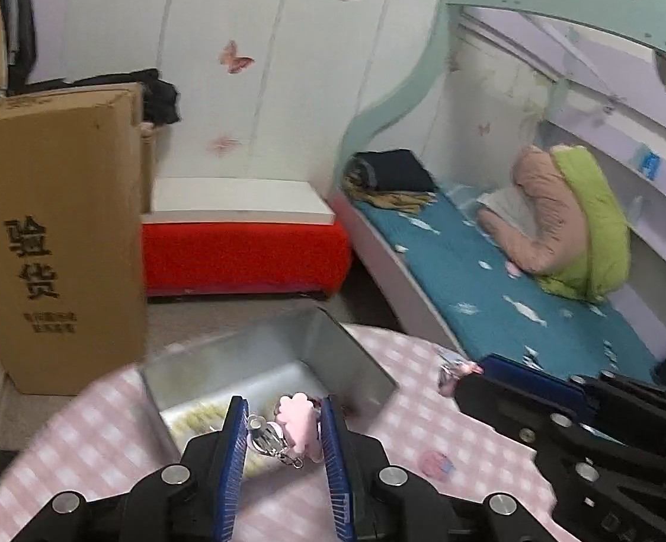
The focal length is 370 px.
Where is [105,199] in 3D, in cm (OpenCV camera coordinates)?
(-44.1, -15.5, 61.5)

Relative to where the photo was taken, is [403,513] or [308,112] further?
[308,112]

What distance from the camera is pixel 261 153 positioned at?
1.428 m

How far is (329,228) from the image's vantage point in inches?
52.49

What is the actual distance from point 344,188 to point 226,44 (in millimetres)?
755

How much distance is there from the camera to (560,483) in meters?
0.079

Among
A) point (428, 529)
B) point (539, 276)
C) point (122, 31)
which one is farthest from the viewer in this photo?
point (539, 276)

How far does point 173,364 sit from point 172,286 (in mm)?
1104

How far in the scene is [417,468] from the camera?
0.254m

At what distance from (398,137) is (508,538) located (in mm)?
1678

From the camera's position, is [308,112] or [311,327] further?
[308,112]

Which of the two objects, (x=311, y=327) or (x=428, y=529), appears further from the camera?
(x=311, y=327)

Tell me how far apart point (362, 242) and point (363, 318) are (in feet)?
1.088

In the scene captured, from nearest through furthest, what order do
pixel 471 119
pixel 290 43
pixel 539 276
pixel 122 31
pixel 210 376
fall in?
pixel 210 376 → pixel 122 31 → pixel 290 43 → pixel 539 276 → pixel 471 119

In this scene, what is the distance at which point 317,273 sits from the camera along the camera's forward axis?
1420 mm

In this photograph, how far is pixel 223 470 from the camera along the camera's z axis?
0.076 meters

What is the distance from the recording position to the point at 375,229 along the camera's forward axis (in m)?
1.302

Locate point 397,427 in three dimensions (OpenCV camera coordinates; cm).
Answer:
(5.7, 12.8, 28.3)

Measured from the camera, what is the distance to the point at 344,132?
149.2 centimetres

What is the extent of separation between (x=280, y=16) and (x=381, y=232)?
89.4 centimetres

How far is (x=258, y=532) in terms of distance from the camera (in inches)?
7.26

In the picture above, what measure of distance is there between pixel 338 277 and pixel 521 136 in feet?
4.455

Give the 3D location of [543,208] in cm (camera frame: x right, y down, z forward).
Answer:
(86.0, -27.4, 130.6)
